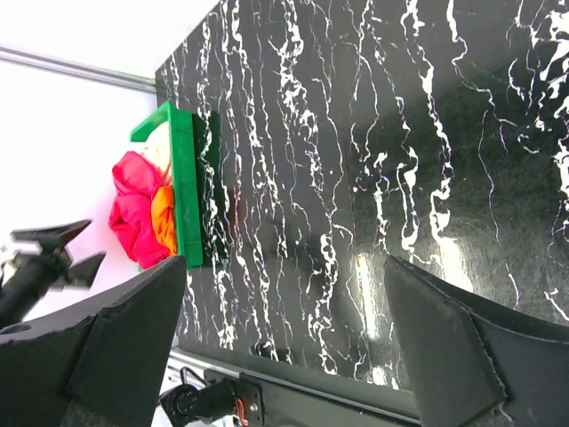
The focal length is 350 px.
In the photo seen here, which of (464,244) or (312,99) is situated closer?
(464,244)

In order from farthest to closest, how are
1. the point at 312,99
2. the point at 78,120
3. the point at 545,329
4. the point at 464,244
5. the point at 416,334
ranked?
the point at 78,120 > the point at 312,99 > the point at 464,244 > the point at 416,334 > the point at 545,329

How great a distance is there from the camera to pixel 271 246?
23.53 inches

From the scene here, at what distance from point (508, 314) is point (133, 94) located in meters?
1.054

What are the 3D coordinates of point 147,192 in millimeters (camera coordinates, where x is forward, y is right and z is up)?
(754, -306, 54)

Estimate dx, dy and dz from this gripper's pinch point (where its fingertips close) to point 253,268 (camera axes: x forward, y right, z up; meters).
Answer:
(0.486, -0.061, -0.073)

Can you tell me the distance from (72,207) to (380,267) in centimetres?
73.7

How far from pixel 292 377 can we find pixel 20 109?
81.4 centimetres

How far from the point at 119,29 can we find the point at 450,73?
71.3 cm

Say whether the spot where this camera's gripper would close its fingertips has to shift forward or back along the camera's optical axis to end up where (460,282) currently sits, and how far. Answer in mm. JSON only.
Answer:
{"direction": "forward", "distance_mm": 221}

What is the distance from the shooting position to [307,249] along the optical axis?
0.536m

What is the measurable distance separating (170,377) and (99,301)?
0.933m

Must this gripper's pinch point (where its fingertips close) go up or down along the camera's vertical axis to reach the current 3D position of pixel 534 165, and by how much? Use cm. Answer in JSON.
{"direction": "up", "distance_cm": 6.8}

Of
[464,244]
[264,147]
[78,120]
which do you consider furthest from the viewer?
[78,120]

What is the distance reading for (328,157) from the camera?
0.502 metres

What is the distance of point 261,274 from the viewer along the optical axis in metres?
0.620

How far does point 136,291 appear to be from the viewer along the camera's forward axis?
10.2cm

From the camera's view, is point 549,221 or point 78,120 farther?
point 78,120

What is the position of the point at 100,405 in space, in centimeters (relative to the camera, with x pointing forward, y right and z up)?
(8.2, -4.4, -4.5)

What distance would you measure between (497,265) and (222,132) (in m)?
0.539

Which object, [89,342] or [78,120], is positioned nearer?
[89,342]

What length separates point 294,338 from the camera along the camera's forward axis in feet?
1.842

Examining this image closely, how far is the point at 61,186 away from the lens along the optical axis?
2.654ft

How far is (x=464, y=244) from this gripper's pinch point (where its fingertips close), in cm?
28.9

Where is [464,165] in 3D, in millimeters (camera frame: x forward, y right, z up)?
(366, 186, 54)

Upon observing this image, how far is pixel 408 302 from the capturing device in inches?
4.73

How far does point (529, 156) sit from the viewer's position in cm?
32.3
